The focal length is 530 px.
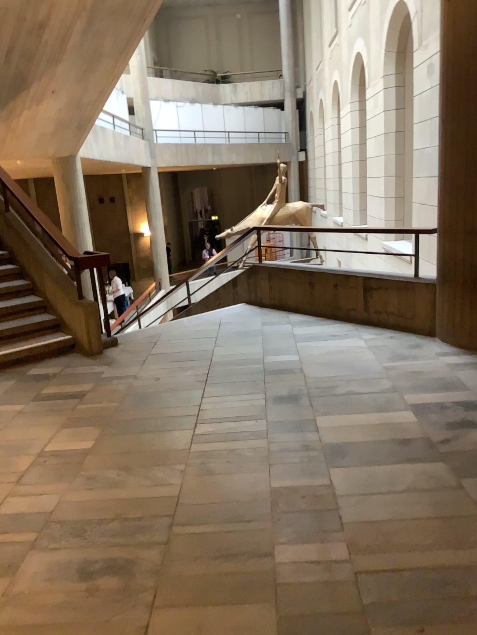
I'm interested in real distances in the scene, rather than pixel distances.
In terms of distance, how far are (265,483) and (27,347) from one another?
9.46 ft

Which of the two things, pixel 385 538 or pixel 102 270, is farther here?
pixel 102 270

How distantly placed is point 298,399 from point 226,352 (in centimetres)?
115

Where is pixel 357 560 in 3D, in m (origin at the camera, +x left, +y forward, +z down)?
(-0.47, 2.05, 0.97)

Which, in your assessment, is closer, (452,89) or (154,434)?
(154,434)

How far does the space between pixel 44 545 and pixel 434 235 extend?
3.63 m

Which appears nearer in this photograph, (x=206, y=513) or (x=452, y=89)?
(x=206, y=513)

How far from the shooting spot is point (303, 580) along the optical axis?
1.97 meters

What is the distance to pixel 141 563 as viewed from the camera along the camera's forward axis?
212 centimetres

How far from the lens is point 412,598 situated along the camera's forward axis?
6.12ft

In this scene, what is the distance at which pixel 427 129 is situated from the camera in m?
4.59

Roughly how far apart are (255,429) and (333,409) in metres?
0.53

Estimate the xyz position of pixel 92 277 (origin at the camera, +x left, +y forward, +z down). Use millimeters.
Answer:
(1341, 4879, -302)

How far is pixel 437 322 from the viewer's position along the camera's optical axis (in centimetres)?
445

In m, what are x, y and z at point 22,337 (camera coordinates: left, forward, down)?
(1.88, 4.63, 0.24)

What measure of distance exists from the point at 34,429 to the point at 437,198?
3.43 m

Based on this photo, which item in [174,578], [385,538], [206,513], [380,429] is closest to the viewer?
[174,578]

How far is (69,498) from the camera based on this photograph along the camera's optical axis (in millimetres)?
2574

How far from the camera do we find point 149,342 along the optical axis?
4.97 metres

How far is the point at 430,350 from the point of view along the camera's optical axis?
13.9 ft

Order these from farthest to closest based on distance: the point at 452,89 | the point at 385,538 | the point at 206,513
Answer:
the point at 452,89 > the point at 206,513 > the point at 385,538

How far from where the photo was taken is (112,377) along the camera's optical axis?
13.6 feet

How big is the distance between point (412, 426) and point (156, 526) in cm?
156
